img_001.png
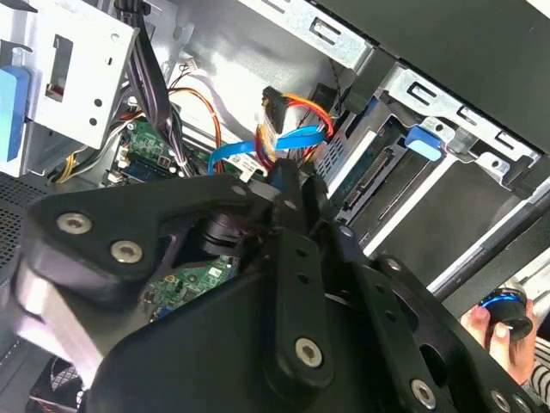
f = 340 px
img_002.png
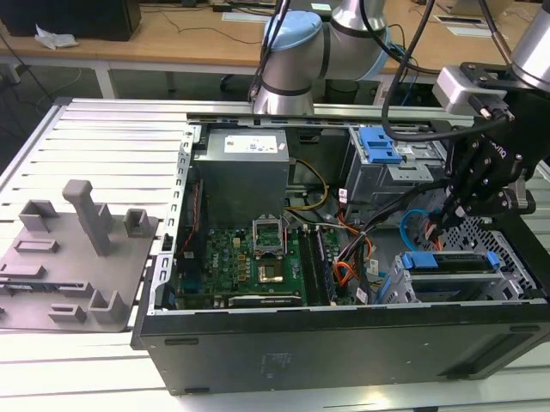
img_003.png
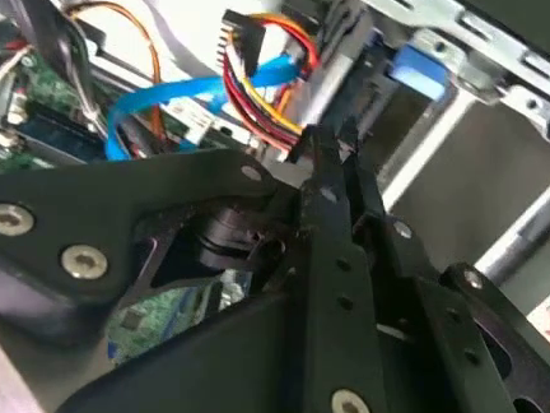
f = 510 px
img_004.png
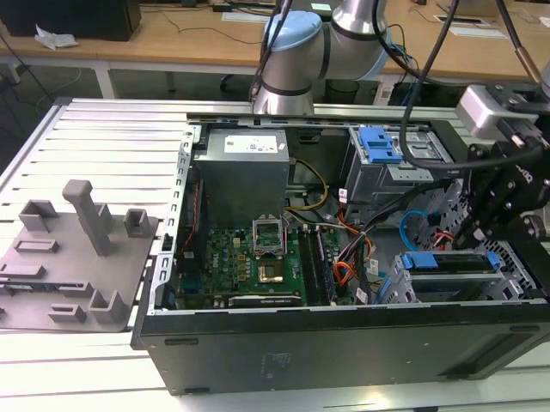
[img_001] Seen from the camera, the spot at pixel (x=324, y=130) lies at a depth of 0.228 metres.
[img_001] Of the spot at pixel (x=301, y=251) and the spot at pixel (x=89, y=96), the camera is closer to the spot at pixel (x=301, y=251).
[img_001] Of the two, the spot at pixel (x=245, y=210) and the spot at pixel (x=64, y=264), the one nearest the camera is the spot at pixel (x=64, y=264).
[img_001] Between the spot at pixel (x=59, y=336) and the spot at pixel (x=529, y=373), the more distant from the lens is the spot at pixel (x=529, y=373).
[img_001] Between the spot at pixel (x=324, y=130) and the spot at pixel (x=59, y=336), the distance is 0.194 metres.
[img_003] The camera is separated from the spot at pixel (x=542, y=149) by 0.184 metres.
